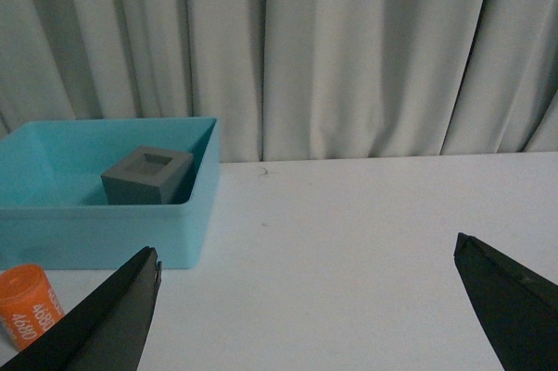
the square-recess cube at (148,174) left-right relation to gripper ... Left
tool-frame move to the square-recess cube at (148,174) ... 6.4 in left; 7.4 in down; 13.7 in forward
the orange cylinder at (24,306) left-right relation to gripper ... Left
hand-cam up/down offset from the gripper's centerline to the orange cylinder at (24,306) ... 7.8 in down
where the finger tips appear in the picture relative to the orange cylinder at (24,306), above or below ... Above
